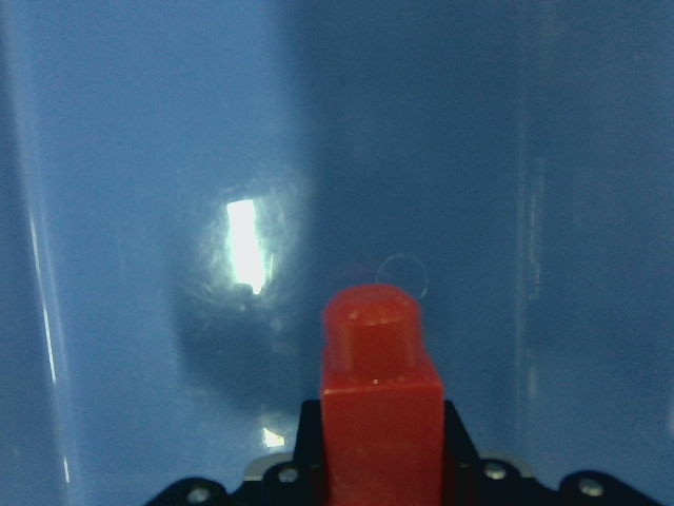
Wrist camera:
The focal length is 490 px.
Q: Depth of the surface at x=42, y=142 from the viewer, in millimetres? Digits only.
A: 135
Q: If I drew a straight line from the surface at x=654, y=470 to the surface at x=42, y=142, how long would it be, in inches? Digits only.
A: 8.8
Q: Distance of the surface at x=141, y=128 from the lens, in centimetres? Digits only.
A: 13.7
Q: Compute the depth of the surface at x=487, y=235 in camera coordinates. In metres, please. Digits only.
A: 0.150
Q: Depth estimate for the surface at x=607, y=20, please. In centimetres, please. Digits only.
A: 13.9
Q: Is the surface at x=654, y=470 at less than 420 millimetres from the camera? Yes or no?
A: Yes
